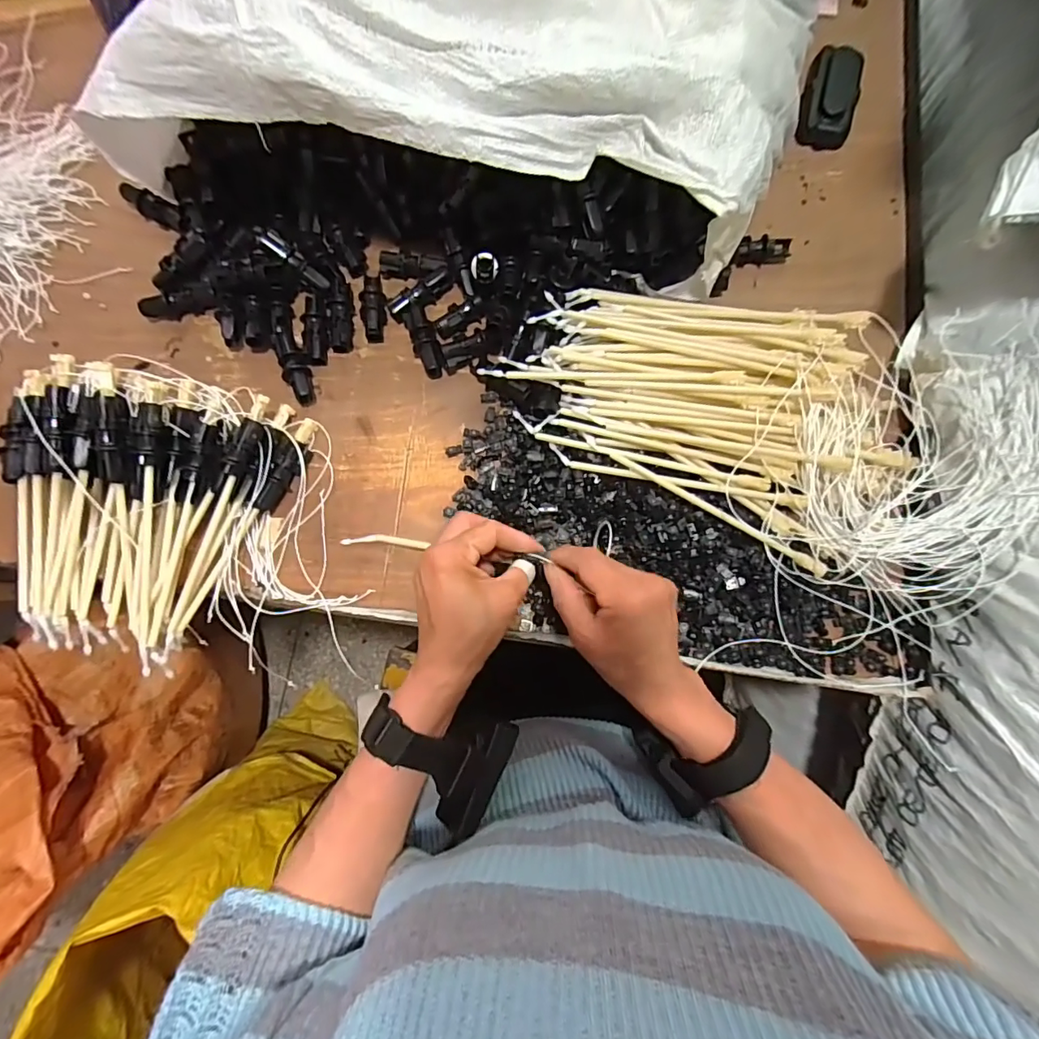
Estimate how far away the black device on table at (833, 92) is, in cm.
51.3
